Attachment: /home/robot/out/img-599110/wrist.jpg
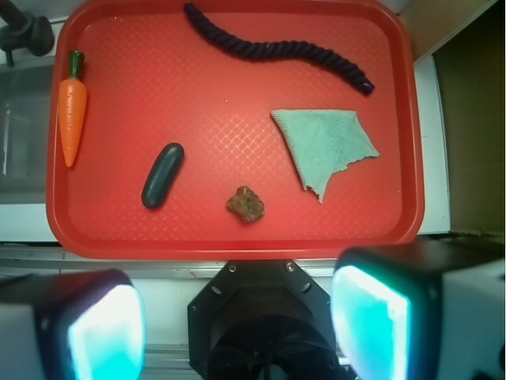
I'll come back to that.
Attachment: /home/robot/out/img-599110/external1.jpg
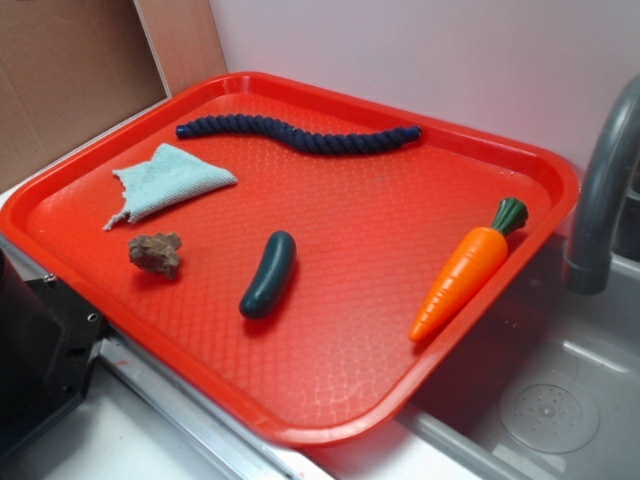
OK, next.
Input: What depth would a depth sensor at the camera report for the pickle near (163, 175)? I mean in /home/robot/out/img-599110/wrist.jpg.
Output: 26.7 cm
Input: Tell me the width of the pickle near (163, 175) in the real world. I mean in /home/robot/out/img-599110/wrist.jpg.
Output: 2.5 cm
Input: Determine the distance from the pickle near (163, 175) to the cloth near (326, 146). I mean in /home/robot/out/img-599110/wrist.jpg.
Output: 17.8 cm
